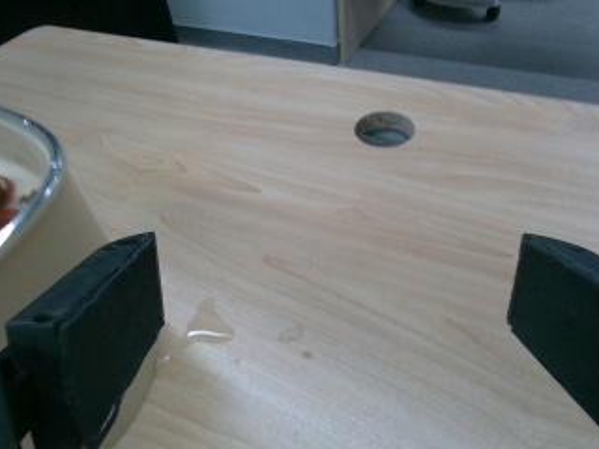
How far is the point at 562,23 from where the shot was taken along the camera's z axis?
5.182ft

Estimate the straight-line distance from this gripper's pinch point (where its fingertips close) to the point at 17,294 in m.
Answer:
0.104

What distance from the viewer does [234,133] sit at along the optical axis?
360 millimetres

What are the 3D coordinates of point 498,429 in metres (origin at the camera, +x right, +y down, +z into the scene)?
(0.093, 0.095, 0.188)

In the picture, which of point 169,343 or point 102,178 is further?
point 102,178

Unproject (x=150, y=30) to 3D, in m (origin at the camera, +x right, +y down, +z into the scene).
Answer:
(-0.546, -0.713, 1.484)

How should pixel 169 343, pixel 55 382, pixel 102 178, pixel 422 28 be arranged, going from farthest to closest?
1. pixel 422 28
2. pixel 102 178
3. pixel 169 343
4. pixel 55 382

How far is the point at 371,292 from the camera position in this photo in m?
0.242

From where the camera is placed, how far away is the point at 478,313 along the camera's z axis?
22.7 cm

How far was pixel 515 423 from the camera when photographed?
0.188 m

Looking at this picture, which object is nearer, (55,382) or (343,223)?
(55,382)

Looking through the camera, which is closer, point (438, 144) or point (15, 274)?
point (15, 274)

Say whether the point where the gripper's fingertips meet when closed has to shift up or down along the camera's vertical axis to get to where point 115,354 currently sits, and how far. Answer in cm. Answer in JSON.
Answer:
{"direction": "down", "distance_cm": 1.7}

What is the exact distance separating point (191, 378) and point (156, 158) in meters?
0.203

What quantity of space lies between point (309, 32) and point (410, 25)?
477 mm

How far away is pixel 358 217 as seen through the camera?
28.1 centimetres

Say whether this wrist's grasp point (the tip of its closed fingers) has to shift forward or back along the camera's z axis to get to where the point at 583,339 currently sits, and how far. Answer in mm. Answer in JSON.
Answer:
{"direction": "back", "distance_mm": 39}

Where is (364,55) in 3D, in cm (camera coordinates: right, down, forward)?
(25.4, -66.6, 159.3)

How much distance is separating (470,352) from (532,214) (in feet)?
0.369

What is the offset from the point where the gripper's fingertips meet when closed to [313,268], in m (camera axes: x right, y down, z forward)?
(0.000, 0.021, 0.146)

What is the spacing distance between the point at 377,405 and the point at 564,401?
0.088m

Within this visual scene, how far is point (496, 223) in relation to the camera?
0.871 ft

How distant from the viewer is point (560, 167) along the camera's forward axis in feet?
0.959

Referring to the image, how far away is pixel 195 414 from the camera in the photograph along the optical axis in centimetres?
20.7

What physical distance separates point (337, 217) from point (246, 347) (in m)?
0.108

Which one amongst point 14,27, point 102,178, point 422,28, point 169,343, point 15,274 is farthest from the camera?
point 422,28
